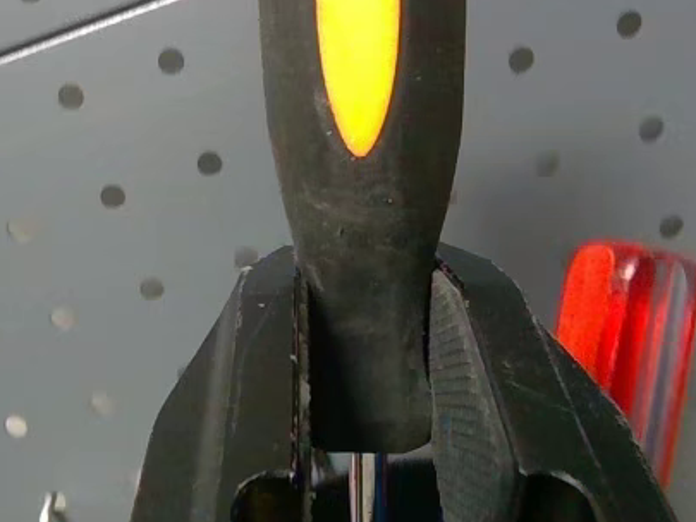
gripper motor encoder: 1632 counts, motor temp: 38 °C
- Of the spot at pixel x=200, y=33 and the spot at pixel x=365, y=502, which has the smaller depth? Answer in a sentence.
- The spot at pixel x=365, y=502 is the nearer one.
- What's the depth of the orange-and-black screwdriver at pixel x=358, y=100 in this frame in inches? Round it. Answer in a sentence.
- That's 3 in.
- How far would I have to move to get from the spot at pixel x=550, y=112 to the orange-and-black screwdriver at pixel x=358, y=100 in a straight line in inches? Round it. Tell me briefly.
- Approximately 5 in.
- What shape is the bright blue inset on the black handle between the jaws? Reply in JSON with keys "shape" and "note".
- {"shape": "rounded, tapering to a point at the lower end", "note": "the inset is yellow-orange, not blue"}
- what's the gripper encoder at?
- 1632 counts
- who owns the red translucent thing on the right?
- Can't tell who owns it from the photo.
- Work out how far the spot at pixel x=62, y=55 is from the camera's viewpoint. I need it in inches. Round it. Tell me briefly.
- Looks like 6 in.
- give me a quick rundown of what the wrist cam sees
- A black handle with a yellow-orange inset sits between two dark gripper jaws, with a bit of shiny metal visible below it. Behind is a grey surface dotted with round holes. A shiny, translucent red object is off to the right, partly cut off by the frame.
